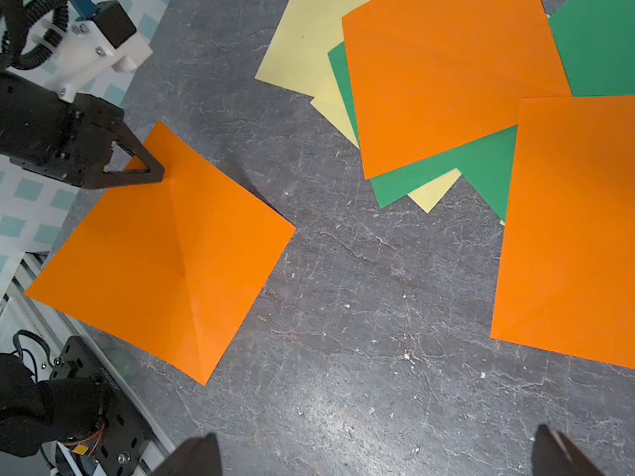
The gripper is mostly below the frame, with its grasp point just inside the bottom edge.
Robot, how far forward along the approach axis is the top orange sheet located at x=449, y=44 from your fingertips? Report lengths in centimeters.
Approximately 36.7cm.
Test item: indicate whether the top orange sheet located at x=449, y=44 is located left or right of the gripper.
Right, no doubt.
